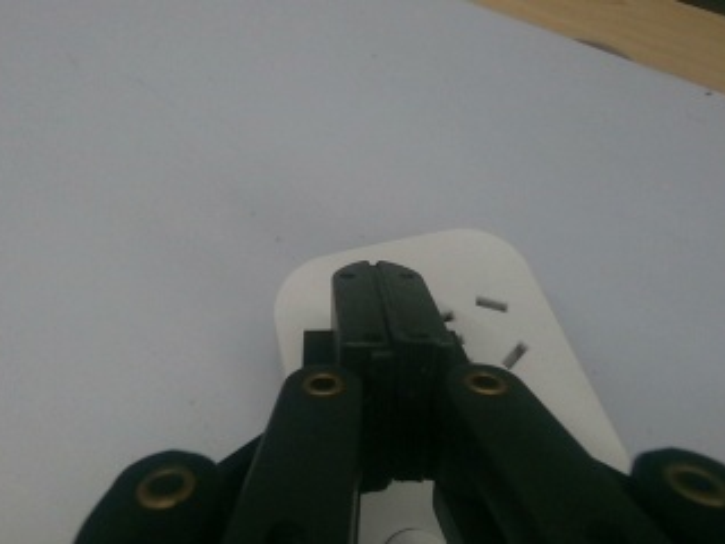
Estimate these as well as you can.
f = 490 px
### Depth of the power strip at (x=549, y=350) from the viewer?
12.0 cm

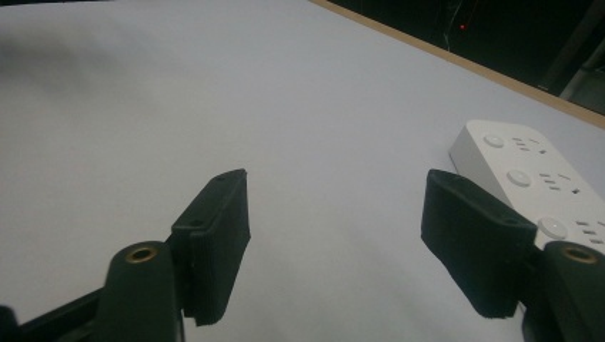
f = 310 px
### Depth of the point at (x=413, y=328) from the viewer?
15.6 cm

